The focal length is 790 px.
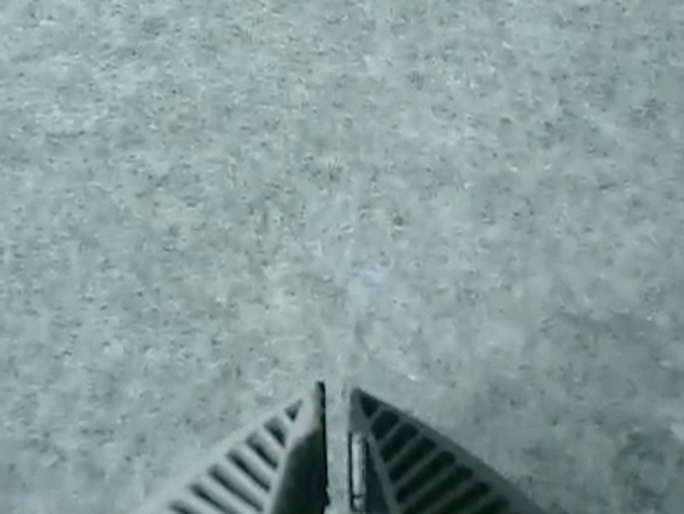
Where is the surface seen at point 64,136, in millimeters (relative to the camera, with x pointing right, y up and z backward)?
(-72, 31, -215)

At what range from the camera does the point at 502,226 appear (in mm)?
198

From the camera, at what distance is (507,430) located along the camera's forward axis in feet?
0.564

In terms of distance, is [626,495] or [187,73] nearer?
[626,495]

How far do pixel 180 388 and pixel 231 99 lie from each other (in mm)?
83

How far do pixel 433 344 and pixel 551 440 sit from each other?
34 millimetres

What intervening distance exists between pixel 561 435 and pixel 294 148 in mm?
100

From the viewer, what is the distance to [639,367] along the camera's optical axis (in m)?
0.178

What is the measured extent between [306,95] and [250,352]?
0.076 meters

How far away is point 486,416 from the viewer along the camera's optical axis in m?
0.174

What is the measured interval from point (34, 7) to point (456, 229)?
138mm

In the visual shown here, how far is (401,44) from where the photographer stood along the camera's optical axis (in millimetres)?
228

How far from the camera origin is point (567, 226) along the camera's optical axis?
0.197m

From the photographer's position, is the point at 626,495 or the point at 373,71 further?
the point at 373,71

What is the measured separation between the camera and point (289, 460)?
0.107m

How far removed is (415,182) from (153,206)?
0.217ft

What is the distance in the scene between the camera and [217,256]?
0.196 m

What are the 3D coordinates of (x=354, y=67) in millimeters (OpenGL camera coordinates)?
(4, 52, -224)

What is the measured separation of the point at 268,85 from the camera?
0.222 meters

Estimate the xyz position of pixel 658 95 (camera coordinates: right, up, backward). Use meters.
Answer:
(0.088, 0.045, -0.216)
